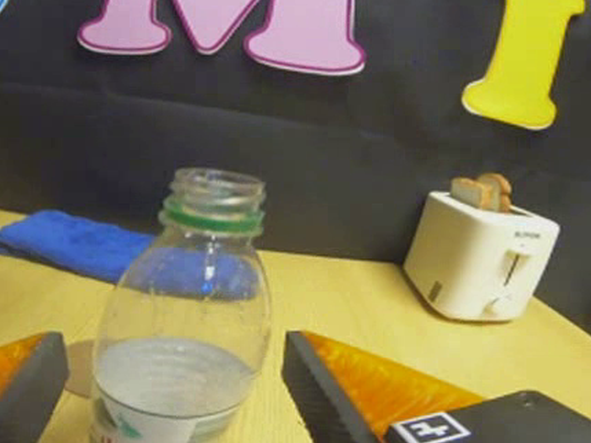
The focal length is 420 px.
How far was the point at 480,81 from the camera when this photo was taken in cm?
57.0

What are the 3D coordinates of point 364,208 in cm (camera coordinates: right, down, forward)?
(11.2, -2.2, 66.3)

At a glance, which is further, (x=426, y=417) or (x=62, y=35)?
(x=62, y=35)

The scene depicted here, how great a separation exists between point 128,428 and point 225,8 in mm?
538

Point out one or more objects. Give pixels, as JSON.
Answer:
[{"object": "clear green-labelled water bottle", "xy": [177, 336]}]

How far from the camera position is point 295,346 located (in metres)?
0.140

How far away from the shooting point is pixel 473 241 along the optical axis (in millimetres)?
506

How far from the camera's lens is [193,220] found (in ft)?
0.470

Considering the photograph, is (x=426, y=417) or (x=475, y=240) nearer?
(x=426, y=417)

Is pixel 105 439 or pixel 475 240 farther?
pixel 475 240

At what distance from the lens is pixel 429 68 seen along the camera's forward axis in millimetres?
556

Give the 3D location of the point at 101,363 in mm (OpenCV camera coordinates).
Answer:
(-75, 68, 147)

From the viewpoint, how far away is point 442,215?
1.925 feet

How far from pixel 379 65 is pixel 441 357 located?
439 mm

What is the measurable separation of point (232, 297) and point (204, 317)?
0.041ft

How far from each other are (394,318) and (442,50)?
433 mm

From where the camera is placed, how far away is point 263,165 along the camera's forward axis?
610 millimetres

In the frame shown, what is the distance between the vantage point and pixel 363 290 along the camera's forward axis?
0.595 m
